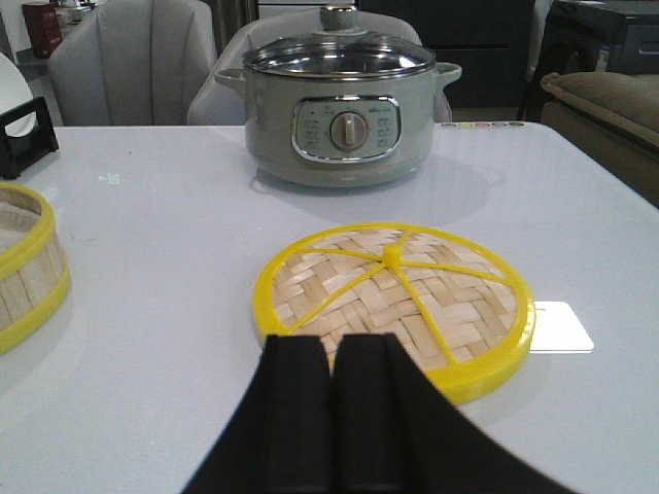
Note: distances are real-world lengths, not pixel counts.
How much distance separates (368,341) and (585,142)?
1495 millimetres

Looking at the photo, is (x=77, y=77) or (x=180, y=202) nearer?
(x=180, y=202)

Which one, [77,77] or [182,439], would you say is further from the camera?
[77,77]

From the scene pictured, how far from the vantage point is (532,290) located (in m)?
0.436

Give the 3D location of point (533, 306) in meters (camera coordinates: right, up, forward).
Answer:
(0.156, -0.053, 0.384)

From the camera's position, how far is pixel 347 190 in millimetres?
620

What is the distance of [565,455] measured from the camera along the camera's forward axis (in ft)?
0.960

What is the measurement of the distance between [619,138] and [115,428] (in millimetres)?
1328

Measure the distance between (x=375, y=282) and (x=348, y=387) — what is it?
0.284m

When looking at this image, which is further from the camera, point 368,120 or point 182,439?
point 368,120

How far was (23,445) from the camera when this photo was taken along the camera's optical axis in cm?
30.0

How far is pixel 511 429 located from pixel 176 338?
0.786 feet

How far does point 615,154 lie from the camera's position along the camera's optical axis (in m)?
1.274

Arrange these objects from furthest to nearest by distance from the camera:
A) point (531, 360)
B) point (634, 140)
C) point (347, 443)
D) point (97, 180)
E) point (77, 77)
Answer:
point (77, 77) → point (634, 140) → point (97, 180) → point (531, 360) → point (347, 443)

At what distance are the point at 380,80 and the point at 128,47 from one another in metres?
1.127

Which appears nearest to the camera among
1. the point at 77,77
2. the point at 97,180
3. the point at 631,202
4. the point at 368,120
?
the point at 368,120

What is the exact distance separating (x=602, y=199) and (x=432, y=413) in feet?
1.978

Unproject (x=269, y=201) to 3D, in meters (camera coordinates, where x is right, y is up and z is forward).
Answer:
(-0.067, 0.040, 0.594)

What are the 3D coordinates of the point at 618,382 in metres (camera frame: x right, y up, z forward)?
(0.196, -0.099, 0.343)

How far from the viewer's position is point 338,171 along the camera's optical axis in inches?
22.66

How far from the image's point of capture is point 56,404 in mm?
327

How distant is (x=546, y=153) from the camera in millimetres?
732

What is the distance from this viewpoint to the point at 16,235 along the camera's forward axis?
1.519ft
